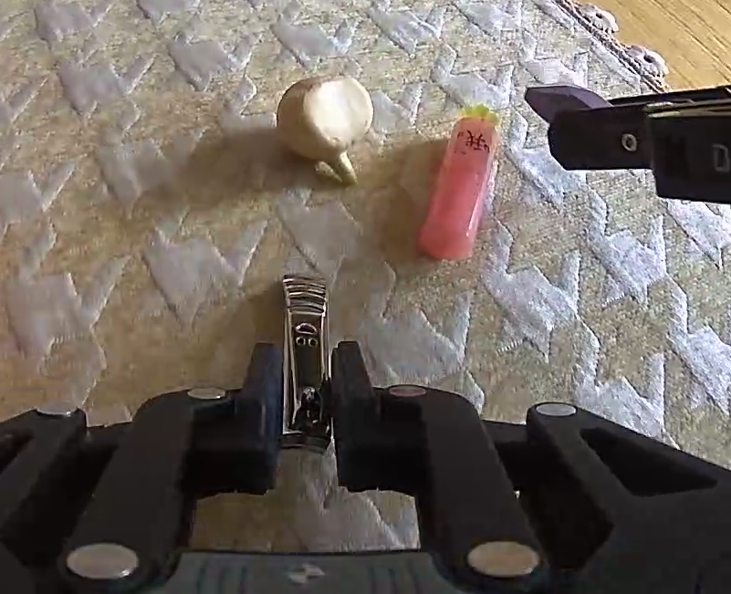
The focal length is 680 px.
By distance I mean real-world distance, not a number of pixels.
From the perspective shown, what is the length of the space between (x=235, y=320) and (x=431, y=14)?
0.174 metres

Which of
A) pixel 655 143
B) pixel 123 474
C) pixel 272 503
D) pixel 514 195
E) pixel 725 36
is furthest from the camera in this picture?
pixel 725 36

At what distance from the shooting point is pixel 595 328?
0.684 ft

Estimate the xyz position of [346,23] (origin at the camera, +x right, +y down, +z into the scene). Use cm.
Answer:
(-0.7, -11.4, 27.0)

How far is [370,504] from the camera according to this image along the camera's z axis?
0.169 meters

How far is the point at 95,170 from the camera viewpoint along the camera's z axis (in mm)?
209

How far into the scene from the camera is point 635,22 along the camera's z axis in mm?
314

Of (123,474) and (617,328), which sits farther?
(617,328)

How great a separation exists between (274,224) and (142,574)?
0.158 meters

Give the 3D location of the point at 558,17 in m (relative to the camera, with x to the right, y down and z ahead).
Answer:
(0.096, -0.131, 0.300)

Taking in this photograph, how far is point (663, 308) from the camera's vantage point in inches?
8.54

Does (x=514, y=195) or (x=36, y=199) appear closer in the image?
(x=36, y=199)

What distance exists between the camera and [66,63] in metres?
0.232

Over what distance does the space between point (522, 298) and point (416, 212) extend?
0.044 m

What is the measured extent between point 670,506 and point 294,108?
0.171 m

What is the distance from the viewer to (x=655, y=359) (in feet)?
0.675

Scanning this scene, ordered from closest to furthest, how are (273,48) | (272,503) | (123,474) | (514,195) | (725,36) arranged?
1. (123,474)
2. (272,503)
3. (514,195)
4. (273,48)
5. (725,36)

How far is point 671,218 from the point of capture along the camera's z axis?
0.787 ft

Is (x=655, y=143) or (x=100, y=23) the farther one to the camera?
(x=100, y=23)

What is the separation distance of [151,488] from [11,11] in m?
0.253

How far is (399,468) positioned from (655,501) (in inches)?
1.71

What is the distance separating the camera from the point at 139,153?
0.216 meters

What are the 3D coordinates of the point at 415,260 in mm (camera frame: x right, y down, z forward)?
(15, -11, 211)
